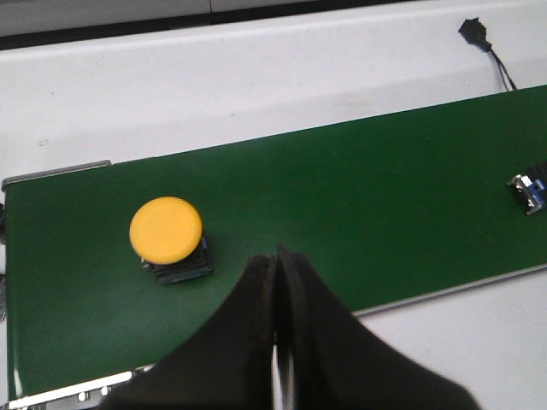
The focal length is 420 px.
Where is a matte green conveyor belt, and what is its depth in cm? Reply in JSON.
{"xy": [397, 204], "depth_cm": 32.2}
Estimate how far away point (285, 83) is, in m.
0.44
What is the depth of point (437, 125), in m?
0.35
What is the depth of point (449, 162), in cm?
33.8
